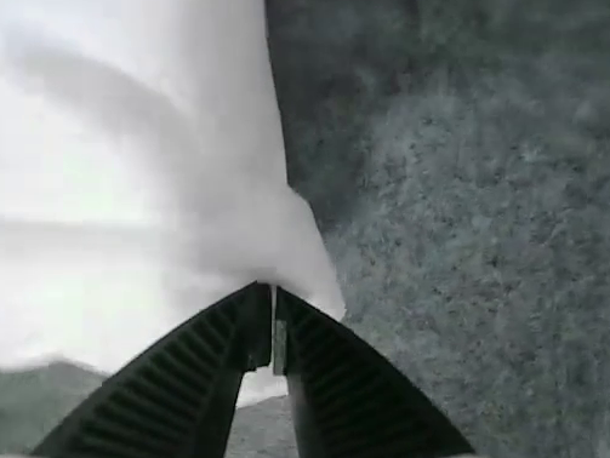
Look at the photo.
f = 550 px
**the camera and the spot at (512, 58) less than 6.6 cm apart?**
no

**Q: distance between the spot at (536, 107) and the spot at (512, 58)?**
approximately 1.6 cm

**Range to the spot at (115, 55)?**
approximately 13.1 cm

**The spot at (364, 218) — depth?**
approximately 16.1 cm

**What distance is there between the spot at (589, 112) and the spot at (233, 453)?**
approximately 17.9 cm

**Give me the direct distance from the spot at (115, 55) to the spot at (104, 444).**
approximately 9.0 cm

